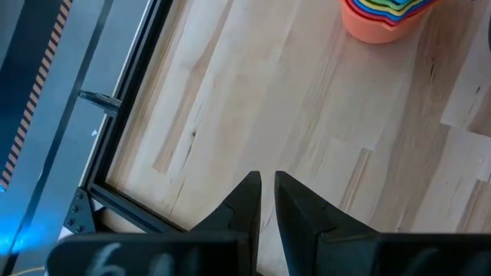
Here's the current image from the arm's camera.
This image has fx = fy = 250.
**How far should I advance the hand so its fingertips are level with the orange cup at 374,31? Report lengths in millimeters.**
164 mm forward.

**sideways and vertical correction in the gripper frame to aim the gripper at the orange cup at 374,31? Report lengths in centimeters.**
Move 11.2 cm right and 7.3 cm up.

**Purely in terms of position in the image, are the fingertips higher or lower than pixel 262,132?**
In the image, the fingertips appear lower than pixel 262,132.

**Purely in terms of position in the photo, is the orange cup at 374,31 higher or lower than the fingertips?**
The orange cup at 374,31 is higher in the photo.

